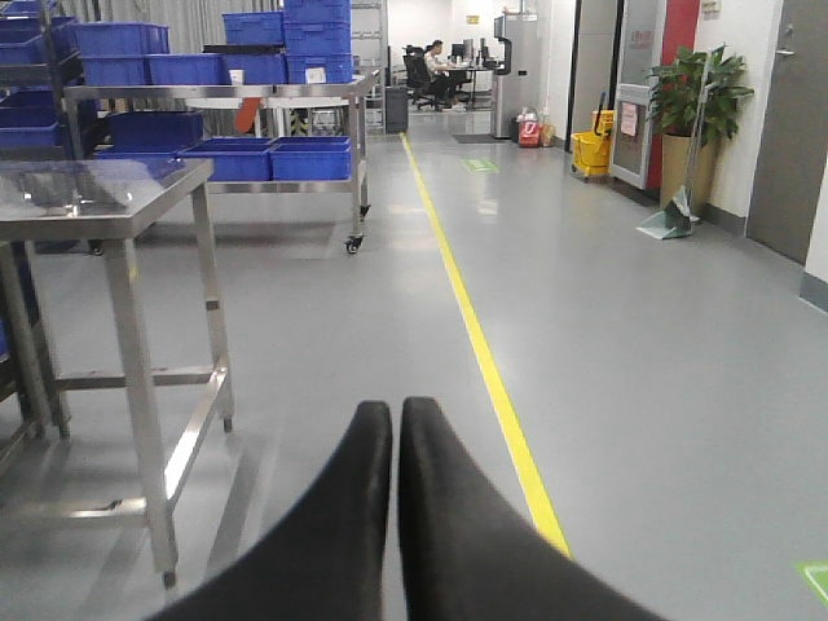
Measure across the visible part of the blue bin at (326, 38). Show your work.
Real size ~ 32.2 cm
Edges: (286, 38), (349, 38)
Apparent size = 349 - 286 = 63 px
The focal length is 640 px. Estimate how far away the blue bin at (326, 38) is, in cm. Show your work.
Depth = focal length * real size / apparent size = 640 * 32.2 / 63 = 327.1 cm
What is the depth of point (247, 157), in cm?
333.5
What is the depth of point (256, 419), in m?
1.88
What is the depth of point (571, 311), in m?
2.65
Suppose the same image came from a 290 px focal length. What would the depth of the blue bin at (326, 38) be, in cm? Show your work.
Depth = focal length * real size / apparent size = 290 * 32.2 / 63 = 148.2 cm
